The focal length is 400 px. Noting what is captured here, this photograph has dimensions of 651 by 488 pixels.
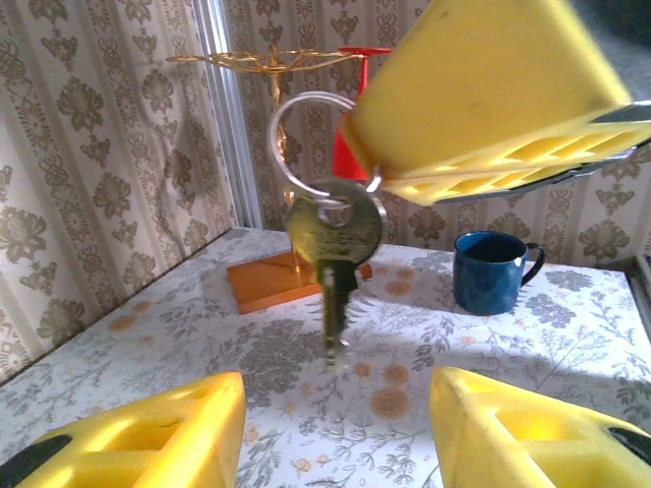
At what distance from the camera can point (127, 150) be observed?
0.63 meters

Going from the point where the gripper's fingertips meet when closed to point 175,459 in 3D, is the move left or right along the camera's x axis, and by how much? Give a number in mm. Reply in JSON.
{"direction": "left", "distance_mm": 25}

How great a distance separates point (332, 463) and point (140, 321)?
365mm

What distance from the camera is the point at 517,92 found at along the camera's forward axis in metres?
0.06

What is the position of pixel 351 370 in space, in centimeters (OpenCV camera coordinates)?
(2.6, 14.5, 45.4)

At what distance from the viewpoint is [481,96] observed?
2.47 inches

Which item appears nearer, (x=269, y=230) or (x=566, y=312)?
(x=566, y=312)

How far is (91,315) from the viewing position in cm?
59.4

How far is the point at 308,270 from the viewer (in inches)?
24.90

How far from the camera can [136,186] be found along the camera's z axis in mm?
648

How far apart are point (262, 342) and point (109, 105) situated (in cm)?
42.2

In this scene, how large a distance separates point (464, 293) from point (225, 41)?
2.059 feet

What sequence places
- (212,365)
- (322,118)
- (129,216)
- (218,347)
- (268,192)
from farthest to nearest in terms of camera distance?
(268,192), (322,118), (129,216), (218,347), (212,365)

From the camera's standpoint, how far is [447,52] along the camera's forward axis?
2.44 inches

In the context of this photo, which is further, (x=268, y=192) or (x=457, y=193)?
(x=268, y=192)

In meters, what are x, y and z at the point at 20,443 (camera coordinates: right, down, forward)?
(-0.314, 0.203, 0.401)

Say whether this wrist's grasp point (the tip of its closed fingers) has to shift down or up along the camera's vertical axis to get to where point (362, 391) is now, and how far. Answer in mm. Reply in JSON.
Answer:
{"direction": "down", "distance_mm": 124}

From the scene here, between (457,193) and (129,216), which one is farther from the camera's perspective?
(129,216)

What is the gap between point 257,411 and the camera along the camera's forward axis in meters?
0.41

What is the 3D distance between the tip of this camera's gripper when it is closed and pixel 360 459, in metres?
0.31

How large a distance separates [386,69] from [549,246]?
2.286ft

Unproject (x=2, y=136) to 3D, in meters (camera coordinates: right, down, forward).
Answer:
(-0.392, -0.130, 0.471)

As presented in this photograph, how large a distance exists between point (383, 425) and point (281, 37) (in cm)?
64.7

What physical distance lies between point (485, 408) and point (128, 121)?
0.69 metres

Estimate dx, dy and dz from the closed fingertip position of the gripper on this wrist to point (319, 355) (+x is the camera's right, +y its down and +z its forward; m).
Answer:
(-0.013, 0.100, 0.387)

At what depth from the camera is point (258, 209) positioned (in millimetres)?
900

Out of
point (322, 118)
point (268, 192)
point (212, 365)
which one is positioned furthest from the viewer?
point (268, 192)
